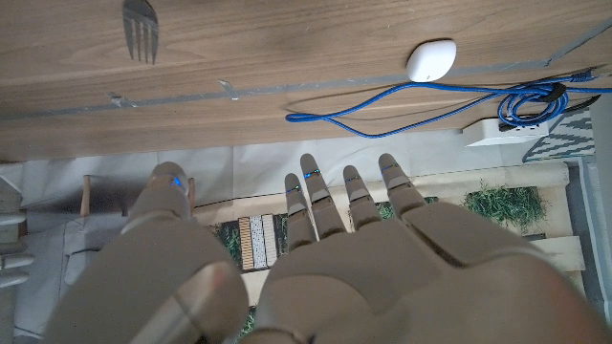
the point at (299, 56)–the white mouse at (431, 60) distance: 15.1 centimeters
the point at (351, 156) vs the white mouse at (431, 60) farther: the point at (351, 156)
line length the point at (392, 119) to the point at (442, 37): 24.0 centimeters
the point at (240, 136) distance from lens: 52.7 centimeters
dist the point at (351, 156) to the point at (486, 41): 36.6 centimeters
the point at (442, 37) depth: 23.6 centimeters
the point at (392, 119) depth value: 47.1 centimeters
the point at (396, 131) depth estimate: 43.9 centimeters
